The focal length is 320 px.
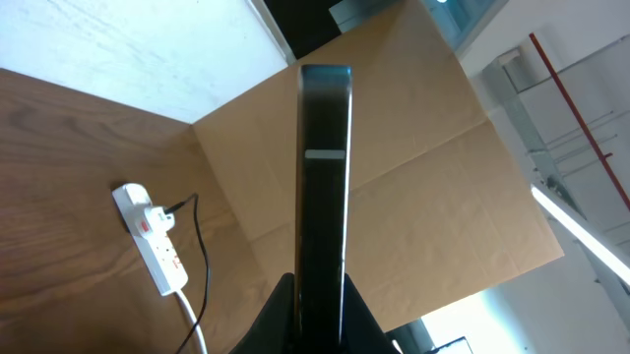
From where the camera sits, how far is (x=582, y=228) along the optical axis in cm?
292.6

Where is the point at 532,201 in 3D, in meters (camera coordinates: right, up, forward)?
(0.589, -0.064, 0.871)

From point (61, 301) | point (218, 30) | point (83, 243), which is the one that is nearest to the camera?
point (61, 301)

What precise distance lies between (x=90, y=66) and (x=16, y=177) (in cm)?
24.9

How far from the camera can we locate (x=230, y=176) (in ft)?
3.342

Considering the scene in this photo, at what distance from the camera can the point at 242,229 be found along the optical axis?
40.04 inches

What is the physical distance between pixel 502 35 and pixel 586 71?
48.76 inches

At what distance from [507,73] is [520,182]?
2.900 metres

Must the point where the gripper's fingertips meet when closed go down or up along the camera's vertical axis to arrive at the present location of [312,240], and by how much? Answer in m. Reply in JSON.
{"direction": "up", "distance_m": 0.021}

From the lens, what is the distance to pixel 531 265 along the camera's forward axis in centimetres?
87.4

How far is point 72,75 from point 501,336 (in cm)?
423.5

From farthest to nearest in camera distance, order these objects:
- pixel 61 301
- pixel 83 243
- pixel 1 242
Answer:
pixel 83 243 > pixel 61 301 > pixel 1 242

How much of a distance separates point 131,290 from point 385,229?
65.6 cm

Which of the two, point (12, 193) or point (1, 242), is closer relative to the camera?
point (1, 242)

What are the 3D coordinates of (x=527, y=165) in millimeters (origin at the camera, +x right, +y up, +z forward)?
(2252, 129, 3412)

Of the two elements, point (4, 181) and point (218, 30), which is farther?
point (218, 30)

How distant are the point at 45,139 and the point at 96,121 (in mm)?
139

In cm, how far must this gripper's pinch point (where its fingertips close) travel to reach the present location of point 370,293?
92.1

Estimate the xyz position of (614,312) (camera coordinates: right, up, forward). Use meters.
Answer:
(3.091, -1.402, 3.302)

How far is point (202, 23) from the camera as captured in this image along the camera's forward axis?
1.997 ft

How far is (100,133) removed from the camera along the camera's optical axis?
612mm

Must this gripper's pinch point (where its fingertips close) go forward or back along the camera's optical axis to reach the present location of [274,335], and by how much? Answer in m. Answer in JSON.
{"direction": "back", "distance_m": 0.035}

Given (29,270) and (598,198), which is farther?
(598,198)

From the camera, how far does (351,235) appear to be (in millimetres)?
953

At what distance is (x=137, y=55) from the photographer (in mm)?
599

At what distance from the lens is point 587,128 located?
303.5 centimetres

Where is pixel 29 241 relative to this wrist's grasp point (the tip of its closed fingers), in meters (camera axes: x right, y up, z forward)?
(-0.358, -0.046, 0.298)
